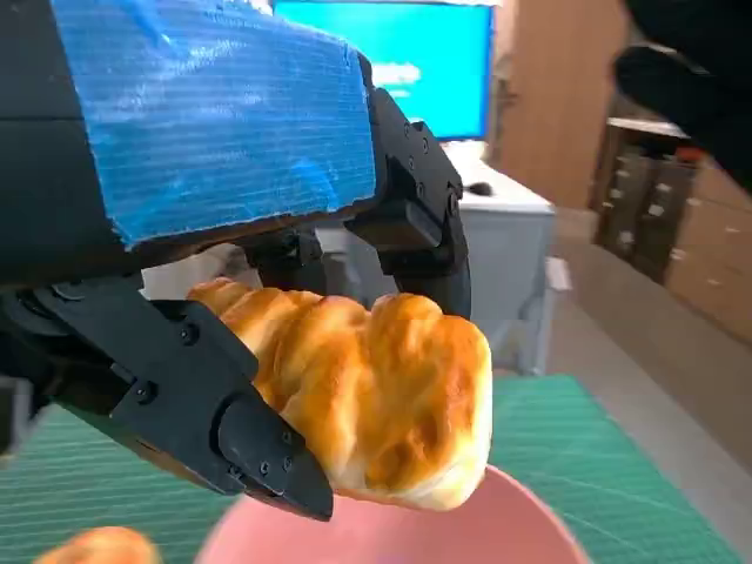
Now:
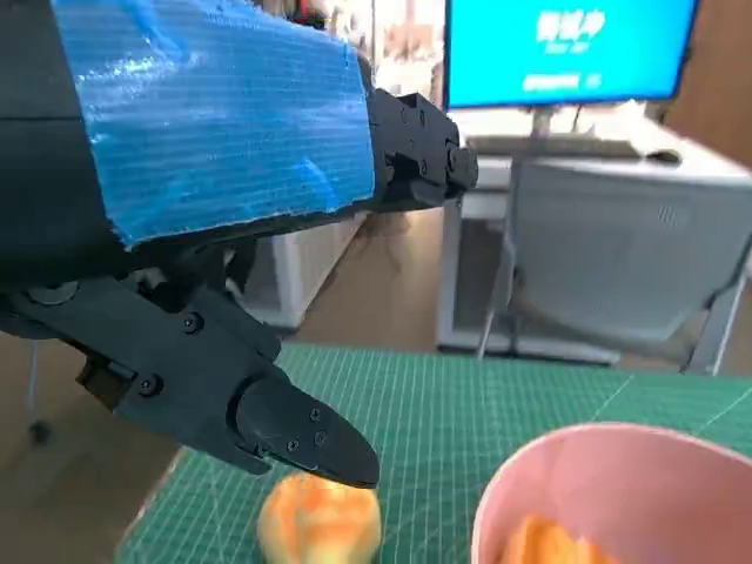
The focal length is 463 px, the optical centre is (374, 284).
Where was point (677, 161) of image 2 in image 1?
[489, 192]
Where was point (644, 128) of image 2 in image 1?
[472, 164]
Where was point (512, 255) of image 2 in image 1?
[358, 284]
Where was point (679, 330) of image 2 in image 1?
[506, 338]
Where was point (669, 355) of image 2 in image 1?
[501, 362]
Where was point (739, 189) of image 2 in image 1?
[530, 215]
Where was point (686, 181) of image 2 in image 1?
[491, 209]
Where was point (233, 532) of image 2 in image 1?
out of view
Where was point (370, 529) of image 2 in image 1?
out of view
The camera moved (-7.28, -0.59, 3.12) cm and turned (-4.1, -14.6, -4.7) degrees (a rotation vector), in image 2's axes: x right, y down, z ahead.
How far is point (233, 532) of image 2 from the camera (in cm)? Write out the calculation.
In image 1: out of view, so can't triangulate
Depth: about 31.7 cm
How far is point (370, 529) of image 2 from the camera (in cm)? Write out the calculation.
In image 1: out of view, so can't triangulate
Depth: about 28.5 cm
